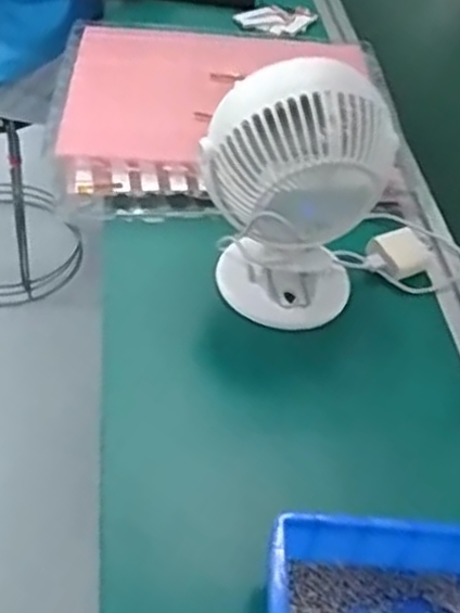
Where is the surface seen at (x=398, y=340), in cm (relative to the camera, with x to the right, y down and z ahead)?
(14.2, 2.8, 66.6)

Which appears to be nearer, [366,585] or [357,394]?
[366,585]

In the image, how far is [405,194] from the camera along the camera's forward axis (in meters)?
0.785

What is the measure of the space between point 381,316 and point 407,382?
0.224 feet

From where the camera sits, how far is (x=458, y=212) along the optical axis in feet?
8.361

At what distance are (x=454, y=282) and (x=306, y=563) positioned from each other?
32.0 centimetres

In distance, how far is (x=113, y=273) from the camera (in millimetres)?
675

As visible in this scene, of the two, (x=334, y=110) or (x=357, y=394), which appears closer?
(x=334, y=110)

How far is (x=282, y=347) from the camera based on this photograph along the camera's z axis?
2.170ft

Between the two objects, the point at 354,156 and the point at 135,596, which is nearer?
the point at 135,596

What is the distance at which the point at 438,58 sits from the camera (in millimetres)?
2223

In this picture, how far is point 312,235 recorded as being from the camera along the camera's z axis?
627mm

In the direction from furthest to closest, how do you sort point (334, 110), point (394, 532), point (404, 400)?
point (404, 400) > point (334, 110) > point (394, 532)

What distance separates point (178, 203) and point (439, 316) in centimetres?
26.5

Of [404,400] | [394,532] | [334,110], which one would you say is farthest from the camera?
[404,400]

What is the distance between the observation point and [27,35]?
110.9 centimetres

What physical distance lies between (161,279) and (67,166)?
0.162 metres

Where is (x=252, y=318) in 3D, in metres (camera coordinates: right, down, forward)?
(0.019, 0.010, 0.671)

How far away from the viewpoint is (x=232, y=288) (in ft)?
2.235

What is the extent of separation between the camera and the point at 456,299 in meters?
0.701

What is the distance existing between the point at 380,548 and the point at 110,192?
0.415 metres

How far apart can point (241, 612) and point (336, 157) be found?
317 mm

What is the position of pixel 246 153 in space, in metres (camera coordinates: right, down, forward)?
(0.013, -0.116, 0.588)
